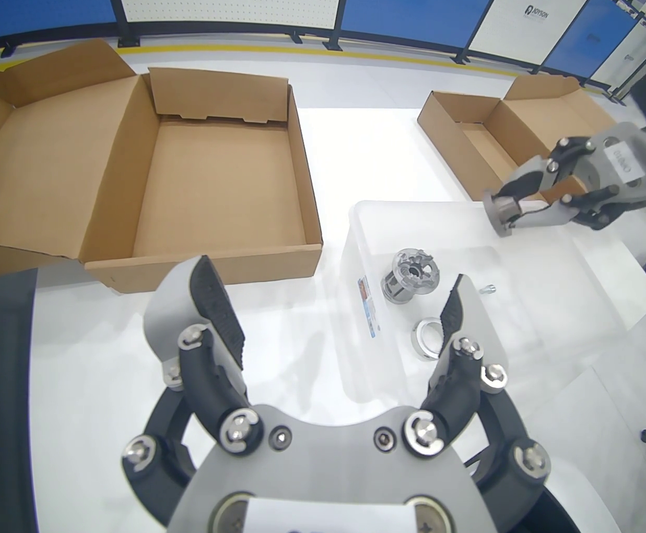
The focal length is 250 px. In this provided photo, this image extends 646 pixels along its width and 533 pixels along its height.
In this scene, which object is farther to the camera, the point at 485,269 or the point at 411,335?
the point at 485,269

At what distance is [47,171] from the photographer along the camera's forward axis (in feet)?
0.815

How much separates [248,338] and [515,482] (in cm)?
25.4

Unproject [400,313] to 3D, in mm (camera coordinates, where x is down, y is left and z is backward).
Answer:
(60, -100, -321)

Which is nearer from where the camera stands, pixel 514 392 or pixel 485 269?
pixel 514 392

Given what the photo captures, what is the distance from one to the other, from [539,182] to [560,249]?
148 millimetres

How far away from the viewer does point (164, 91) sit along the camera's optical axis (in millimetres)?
350

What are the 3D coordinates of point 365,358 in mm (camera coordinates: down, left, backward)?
(105, -49, -285)

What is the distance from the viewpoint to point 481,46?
7.004 ft

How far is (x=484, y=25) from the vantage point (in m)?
1.972

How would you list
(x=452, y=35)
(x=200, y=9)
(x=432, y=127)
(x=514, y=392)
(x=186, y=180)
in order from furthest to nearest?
(x=452, y=35) > (x=200, y=9) > (x=432, y=127) > (x=186, y=180) > (x=514, y=392)

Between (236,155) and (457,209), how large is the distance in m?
0.329

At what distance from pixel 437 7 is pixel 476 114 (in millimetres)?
2053

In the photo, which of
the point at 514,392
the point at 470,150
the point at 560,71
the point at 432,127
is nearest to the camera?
the point at 514,392

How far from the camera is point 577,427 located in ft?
0.980

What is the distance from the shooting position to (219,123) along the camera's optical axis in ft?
1.351

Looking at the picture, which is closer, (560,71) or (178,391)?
(178,391)

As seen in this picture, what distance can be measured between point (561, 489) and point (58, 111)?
78.9 cm

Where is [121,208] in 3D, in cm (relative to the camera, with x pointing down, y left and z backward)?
(-6.7, 23.3, -27.5)

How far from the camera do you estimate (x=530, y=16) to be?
6.452ft

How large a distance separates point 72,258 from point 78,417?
0.149 metres

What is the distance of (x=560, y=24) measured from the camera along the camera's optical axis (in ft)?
6.771

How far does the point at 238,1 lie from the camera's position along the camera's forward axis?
135.6 cm
